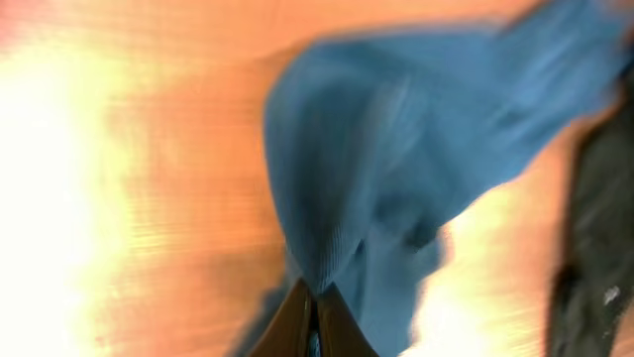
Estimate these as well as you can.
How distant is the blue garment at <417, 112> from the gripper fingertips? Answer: 25.5 cm
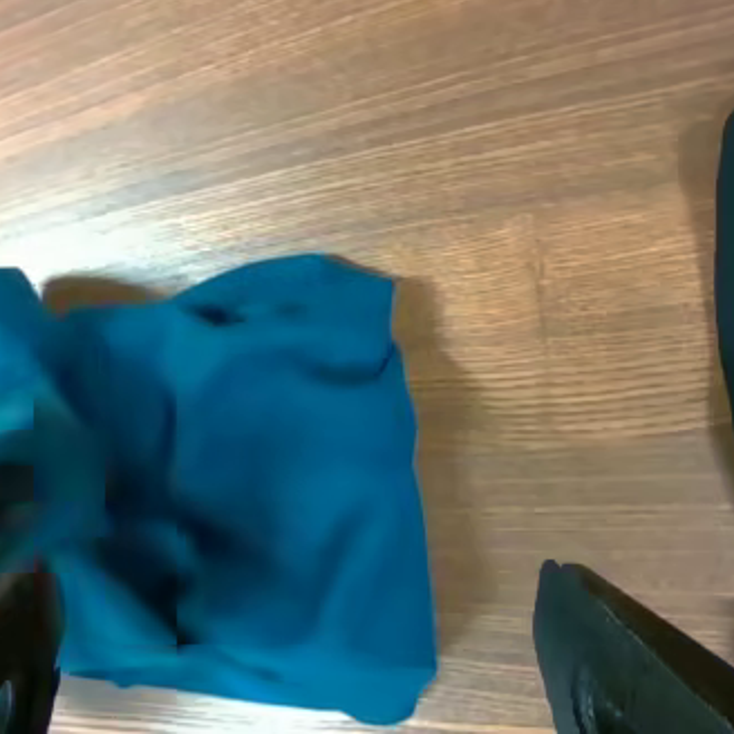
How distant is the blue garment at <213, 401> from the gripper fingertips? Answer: 23.2 cm
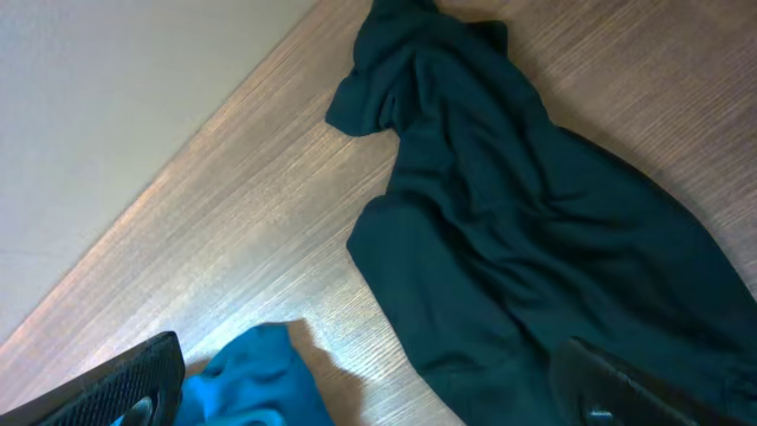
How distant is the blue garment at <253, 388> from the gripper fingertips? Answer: 31.6 cm
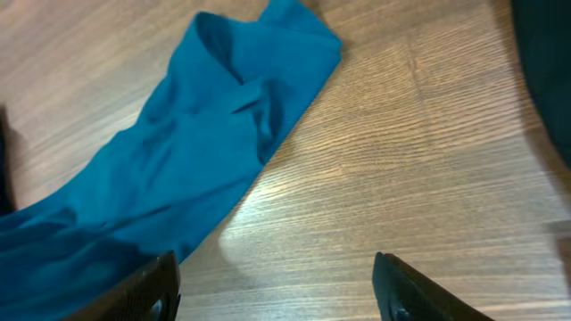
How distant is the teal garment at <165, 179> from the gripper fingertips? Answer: 24.4 cm
